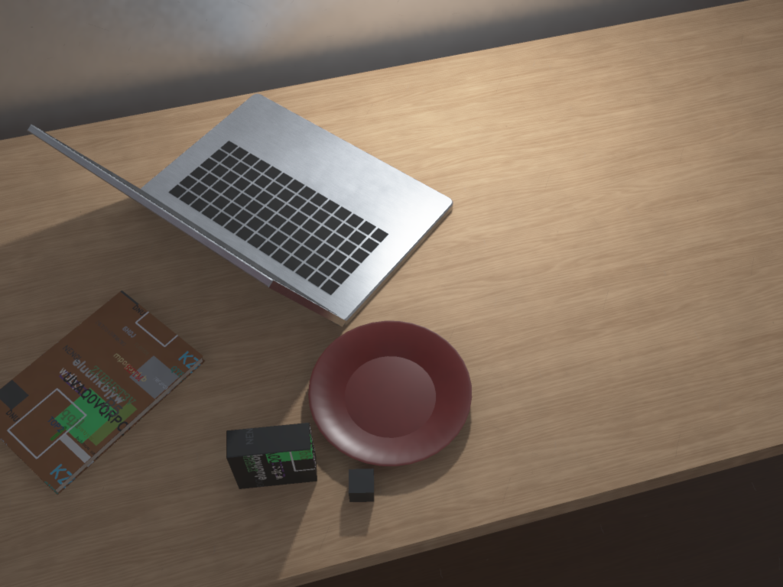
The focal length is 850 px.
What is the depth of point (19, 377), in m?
0.921
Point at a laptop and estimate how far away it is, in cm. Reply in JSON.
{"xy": [289, 205], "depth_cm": 105.4}
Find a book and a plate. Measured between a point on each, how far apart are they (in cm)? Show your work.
Book: pixel (92, 389), depth ~ 91.2 cm
Plate: pixel (390, 393), depth ~ 91.6 cm
Offset in the image plane ~ 32.0 cm
Depth offset = 91.6 - 91.2 = 0.4 cm
Total distance = sqrt(offset in the image plane**2 + depth offset**2) = sqrt(32.0**2 + 0.4**2) = 32.0 cm
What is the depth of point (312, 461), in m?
0.821
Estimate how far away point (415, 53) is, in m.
1.255
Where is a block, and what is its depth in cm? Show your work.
Pixel: (361, 485)
Opposite edges: (361, 469), (361, 501)
Span in the image = 501 - 469 = 32 px
Real span ~ 3.2 cm
Depth = focal length * real span / span in the image = 850 * 3.2 / 32 = 85.0 cm
